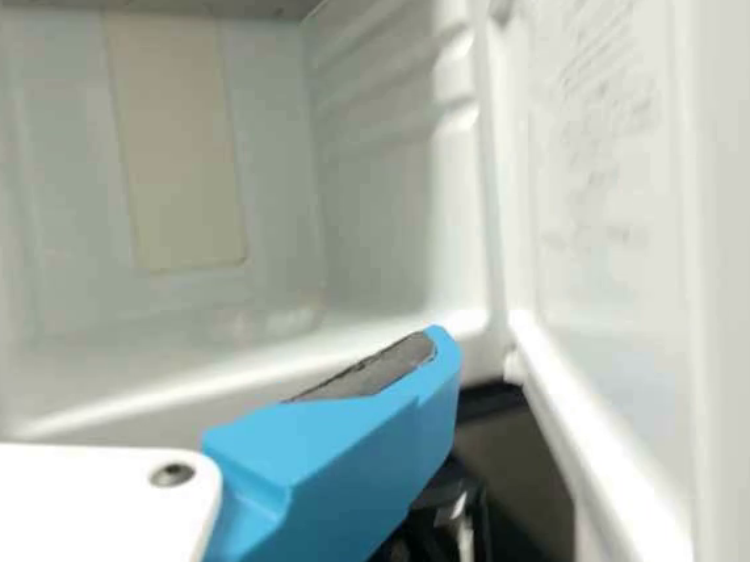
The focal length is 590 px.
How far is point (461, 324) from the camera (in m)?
0.371
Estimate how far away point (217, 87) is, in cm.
54.7
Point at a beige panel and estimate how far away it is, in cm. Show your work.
Position in the image: (177, 150)
Edges: (160, 17), (193, 268)
Size in the image = sqrt((193 - 160)^2 + (268 - 17)^2) = 253 px
True size: about 22.4 cm
Distance from the camera = focal length * true size / size in the image = 590 * 22.4 / 253 = 52.2 cm
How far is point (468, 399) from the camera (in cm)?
36.3
